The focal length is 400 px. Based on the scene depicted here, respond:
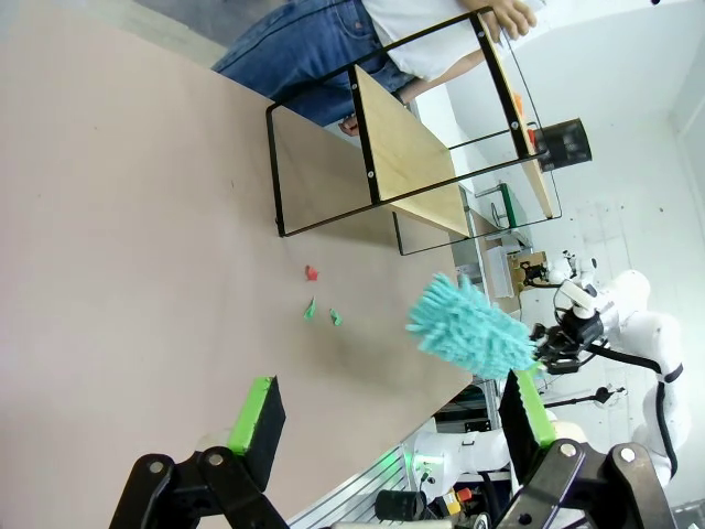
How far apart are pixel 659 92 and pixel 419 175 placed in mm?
3055

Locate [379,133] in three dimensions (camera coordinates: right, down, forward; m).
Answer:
(0.035, -0.177, 0.496)

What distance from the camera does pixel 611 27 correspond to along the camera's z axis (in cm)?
160.6

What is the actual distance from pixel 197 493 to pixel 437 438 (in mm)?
1051

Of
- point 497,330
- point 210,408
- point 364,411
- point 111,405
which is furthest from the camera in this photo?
point 364,411

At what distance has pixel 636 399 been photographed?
8.919 ft

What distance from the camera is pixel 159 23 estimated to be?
4.549 feet

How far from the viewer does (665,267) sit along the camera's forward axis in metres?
2.651

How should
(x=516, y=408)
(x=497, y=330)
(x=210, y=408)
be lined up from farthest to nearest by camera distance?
(x=497, y=330)
(x=210, y=408)
(x=516, y=408)

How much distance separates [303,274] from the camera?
57.0cm

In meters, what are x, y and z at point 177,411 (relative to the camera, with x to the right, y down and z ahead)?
(-0.171, 0.138, 0.348)

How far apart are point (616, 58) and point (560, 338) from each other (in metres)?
2.323

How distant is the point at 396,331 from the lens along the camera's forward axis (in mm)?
781

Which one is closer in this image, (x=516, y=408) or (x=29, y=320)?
(x=516, y=408)

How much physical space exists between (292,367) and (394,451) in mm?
580

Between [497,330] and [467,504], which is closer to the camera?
[497,330]

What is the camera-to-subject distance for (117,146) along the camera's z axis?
1.131 feet

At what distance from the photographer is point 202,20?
5.333ft

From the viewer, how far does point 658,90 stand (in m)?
2.190

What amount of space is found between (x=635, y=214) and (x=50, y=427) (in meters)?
3.778

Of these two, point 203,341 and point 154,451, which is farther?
point 203,341

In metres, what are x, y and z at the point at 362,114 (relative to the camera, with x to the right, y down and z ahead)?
(0.013, -0.195, 0.471)

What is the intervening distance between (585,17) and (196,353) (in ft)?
7.064
